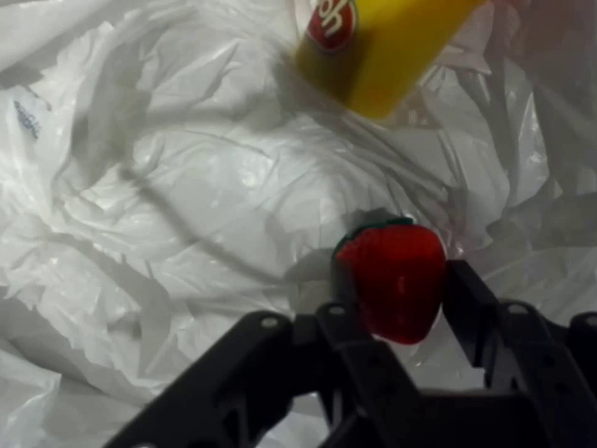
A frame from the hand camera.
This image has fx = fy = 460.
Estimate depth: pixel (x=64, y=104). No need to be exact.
166 mm
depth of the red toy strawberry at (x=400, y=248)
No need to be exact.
151 mm
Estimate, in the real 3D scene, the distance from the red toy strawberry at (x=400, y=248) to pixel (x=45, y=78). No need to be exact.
135 mm
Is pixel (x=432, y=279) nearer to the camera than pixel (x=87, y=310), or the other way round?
pixel (x=432, y=279)
